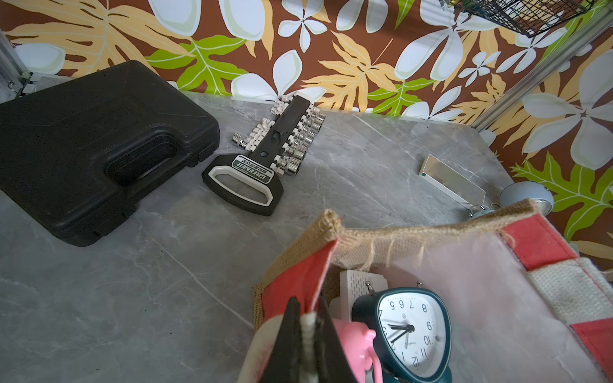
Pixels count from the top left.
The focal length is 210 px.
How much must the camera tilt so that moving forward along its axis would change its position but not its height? roughly 54°
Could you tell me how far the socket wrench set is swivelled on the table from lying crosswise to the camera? roughly 68°
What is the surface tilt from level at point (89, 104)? roughly 1°
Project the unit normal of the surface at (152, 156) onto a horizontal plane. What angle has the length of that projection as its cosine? roughly 15°
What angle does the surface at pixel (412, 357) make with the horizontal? roughly 2°
